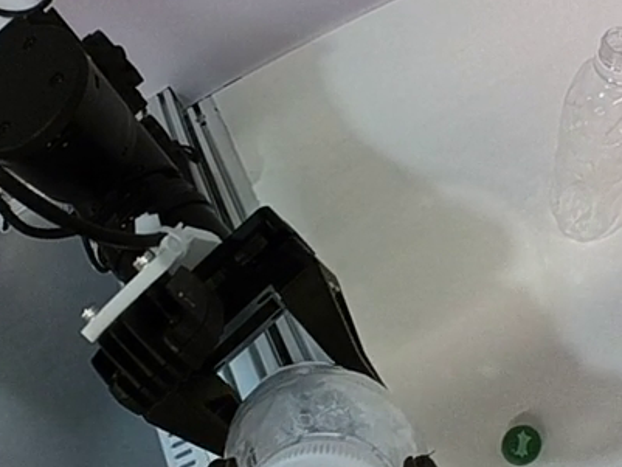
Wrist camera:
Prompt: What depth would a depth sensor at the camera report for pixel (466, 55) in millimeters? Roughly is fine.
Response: Roughly 570 millimetres.

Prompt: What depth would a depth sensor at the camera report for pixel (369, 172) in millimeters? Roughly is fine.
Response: Roughly 525 millimetres.

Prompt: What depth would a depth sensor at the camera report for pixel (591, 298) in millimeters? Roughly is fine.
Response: Roughly 389 millimetres.

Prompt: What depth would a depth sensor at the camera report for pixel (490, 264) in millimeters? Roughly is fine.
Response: Roughly 435 millimetres.

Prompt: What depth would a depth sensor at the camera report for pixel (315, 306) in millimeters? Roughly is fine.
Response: Roughly 207 millimetres.

